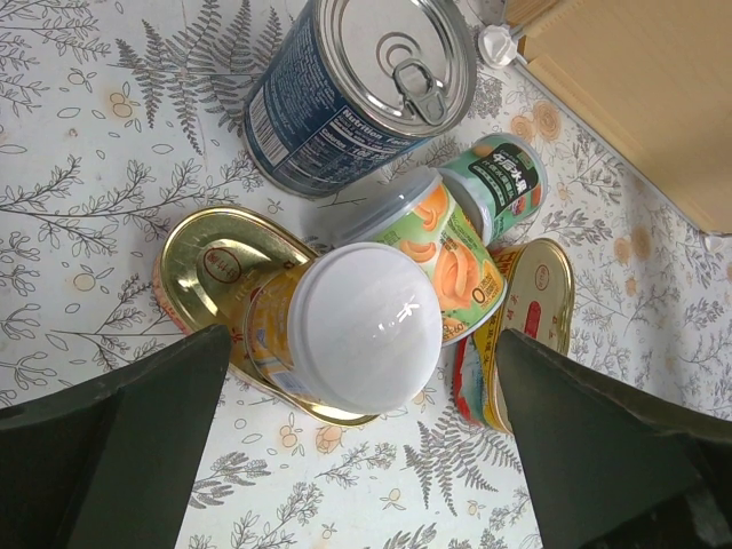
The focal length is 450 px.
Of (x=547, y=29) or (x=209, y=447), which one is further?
(x=547, y=29)

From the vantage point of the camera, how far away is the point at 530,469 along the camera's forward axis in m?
0.118

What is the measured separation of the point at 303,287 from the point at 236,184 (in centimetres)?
13.0

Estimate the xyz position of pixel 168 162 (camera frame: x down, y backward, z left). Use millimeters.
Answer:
(-64, -243, 110)

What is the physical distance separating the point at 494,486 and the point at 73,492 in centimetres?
32.9

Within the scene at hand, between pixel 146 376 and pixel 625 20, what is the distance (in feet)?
1.285

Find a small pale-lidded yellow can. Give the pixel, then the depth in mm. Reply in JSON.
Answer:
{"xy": [364, 326], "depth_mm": 165}

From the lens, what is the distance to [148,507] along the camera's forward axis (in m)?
0.099

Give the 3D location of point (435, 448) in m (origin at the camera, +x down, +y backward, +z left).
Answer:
(0.120, -0.316, -0.047)

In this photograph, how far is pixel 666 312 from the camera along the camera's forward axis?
19.52 inches

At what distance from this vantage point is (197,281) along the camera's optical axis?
20.7 cm

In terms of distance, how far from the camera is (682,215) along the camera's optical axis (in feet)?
1.746

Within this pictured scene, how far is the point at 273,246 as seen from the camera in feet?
0.740

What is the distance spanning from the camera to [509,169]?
0.286m

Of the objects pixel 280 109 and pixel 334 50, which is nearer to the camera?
pixel 334 50

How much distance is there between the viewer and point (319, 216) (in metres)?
0.287

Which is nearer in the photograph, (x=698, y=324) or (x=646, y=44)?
(x=646, y=44)

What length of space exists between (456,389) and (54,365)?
0.804 ft
